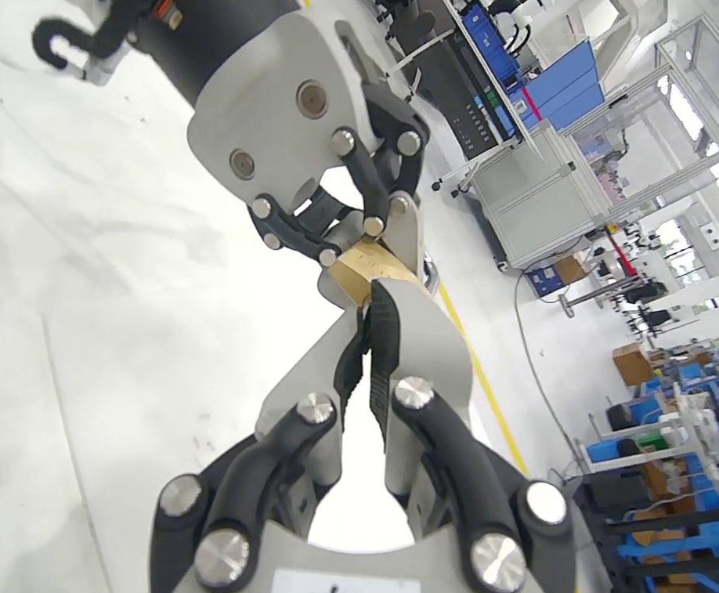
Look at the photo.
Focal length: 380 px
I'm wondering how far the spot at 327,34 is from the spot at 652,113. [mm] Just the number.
3946
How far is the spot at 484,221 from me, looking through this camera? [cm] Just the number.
364.1
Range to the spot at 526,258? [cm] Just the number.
319.4
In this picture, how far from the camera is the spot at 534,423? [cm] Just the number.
250.8
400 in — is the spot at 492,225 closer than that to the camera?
yep
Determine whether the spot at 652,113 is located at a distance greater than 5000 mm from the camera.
nope
